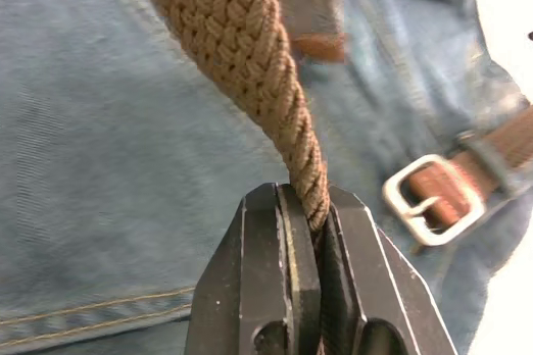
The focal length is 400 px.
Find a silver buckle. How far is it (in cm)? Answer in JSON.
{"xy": [412, 214], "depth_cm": 22.1}
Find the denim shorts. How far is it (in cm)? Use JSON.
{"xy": [105, 164], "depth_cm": 17.5}
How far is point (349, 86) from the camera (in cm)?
25.2
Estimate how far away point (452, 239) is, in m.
0.230
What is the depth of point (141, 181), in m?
0.178
